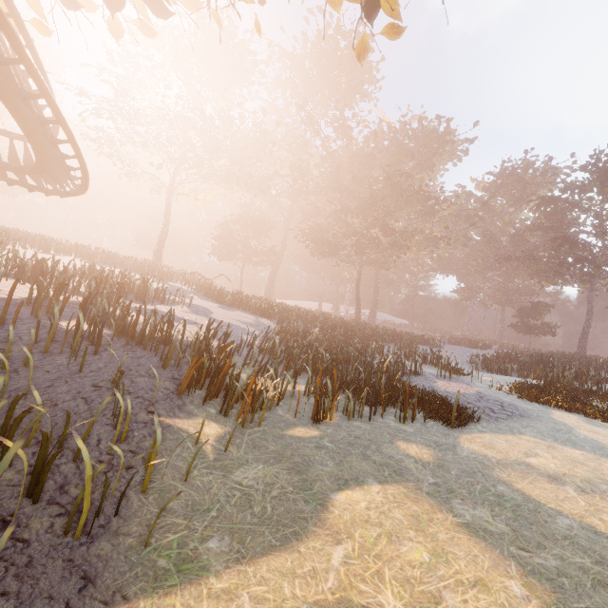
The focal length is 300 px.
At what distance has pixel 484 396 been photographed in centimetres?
1255

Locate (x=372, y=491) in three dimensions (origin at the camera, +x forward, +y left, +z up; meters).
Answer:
(4.86, -1.10, -3.00)

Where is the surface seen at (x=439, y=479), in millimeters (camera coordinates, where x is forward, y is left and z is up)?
(5480, -2441, -3160)

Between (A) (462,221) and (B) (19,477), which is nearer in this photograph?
(B) (19,477)

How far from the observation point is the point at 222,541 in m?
3.37

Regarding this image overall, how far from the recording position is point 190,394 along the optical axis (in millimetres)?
6785

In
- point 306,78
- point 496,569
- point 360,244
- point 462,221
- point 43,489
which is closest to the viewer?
point 43,489

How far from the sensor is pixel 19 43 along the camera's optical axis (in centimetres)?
482

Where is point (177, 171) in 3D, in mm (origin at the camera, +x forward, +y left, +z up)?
(30344, 12659, 13228)

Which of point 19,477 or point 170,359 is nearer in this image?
point 19,477

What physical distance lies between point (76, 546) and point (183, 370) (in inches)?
198

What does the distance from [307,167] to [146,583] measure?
44639 mm

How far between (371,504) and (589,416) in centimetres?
1154

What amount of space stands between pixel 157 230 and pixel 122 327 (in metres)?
56.6

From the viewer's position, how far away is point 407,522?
4199mm

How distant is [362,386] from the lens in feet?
34.8

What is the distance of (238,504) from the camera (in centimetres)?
401

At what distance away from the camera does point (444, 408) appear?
891 cm

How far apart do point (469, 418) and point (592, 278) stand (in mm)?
42318

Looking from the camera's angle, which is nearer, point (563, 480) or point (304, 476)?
point (304, 476)

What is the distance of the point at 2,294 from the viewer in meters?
9.35

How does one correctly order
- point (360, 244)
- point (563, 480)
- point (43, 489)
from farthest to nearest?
point (360, 244), point (563, 480), point (43, 489)

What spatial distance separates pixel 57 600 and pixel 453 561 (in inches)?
156
